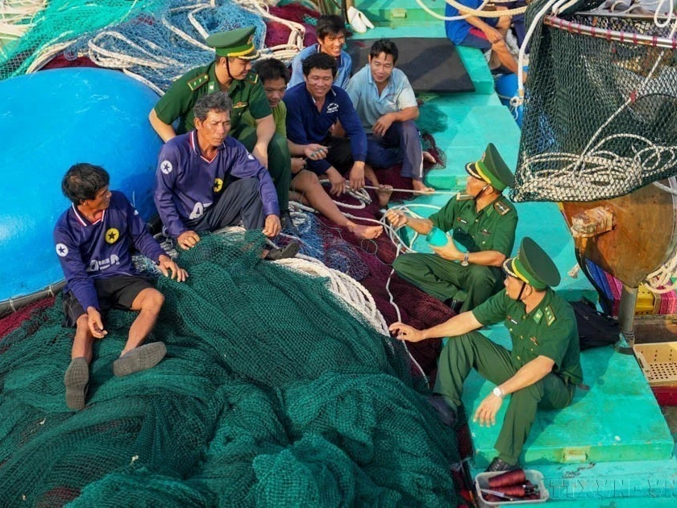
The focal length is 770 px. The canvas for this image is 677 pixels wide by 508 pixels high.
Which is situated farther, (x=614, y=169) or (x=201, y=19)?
(x=201, y=19)

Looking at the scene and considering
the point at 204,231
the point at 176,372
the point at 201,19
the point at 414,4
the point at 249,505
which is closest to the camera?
the point at 249,505

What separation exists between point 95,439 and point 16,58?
4.36 metres

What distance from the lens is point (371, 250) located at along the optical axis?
223 inches

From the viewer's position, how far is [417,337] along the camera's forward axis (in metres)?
4.47

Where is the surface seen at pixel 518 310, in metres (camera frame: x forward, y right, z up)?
(4.26, 1.00, -0.31)

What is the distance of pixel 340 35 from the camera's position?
638cm

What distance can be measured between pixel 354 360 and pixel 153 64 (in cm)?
350

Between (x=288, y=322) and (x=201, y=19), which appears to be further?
(x=201, y=19)

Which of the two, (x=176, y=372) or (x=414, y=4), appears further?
(x=414, y=4)

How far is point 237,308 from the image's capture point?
428 cm

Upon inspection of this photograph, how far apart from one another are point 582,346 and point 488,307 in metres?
0.95

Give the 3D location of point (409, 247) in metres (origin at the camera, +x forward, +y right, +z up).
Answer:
(5.83, 0.53, 0.05)

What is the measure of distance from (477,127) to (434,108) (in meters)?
0.50

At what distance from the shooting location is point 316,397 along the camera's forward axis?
3836 mm

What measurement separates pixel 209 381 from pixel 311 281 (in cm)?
95

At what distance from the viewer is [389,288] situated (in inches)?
209

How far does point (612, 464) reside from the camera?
14.0ft

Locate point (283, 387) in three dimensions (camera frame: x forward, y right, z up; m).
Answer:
(4.03, -0.29, -0.70)

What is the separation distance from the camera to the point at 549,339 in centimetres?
407

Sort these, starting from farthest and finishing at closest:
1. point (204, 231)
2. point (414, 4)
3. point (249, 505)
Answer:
point (414, 4) → point (204, 231) → point (249, 505)

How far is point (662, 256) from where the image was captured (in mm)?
4778

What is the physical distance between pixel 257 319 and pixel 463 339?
1.17 m
